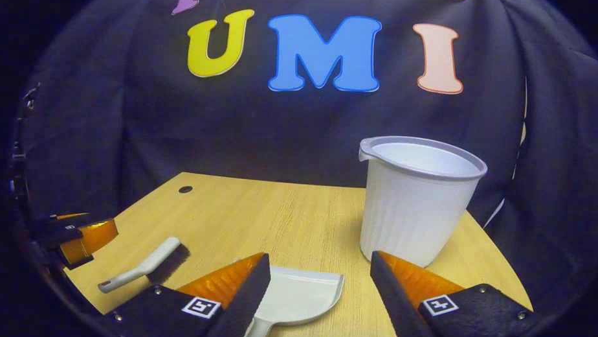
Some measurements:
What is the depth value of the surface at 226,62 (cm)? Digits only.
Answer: 59.0
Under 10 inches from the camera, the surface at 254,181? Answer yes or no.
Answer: No
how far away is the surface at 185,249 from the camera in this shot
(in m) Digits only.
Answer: 0.411
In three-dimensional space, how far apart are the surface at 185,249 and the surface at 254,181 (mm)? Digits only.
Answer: 412
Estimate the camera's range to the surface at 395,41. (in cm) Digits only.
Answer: 47.7
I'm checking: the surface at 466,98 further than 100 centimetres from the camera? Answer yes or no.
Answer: No
